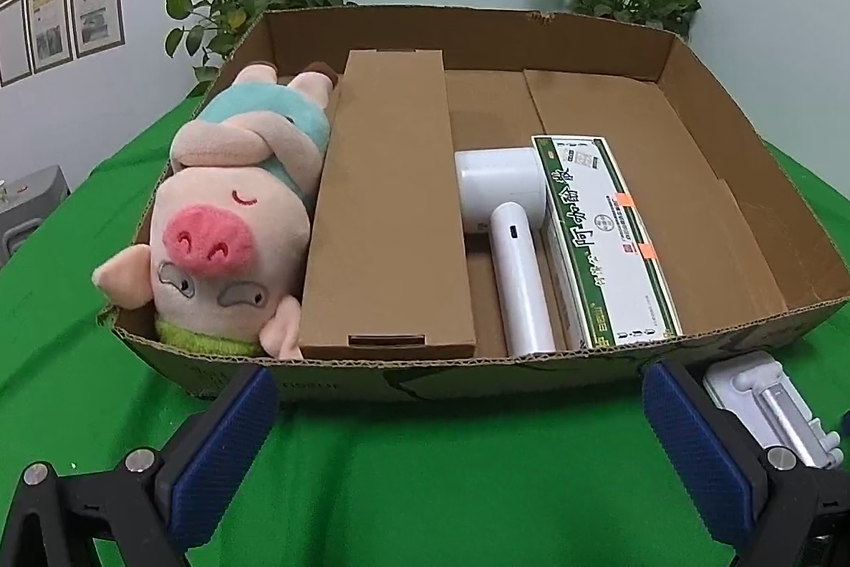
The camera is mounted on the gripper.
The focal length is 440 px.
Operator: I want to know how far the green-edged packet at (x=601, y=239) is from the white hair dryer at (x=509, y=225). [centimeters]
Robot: They're about 6.6 centimeters apart.
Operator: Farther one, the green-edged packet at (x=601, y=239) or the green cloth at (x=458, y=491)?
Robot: The green-edged packet, I'd say.
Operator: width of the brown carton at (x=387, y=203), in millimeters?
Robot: 84 millimeters, roughly.
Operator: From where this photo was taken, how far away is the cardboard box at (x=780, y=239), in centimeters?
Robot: Estimated at 32.0 centimeters.
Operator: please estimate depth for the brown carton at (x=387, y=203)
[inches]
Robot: Depth: 10.1 inches.
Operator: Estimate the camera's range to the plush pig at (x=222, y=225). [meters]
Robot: Maybe 0.194 meters.
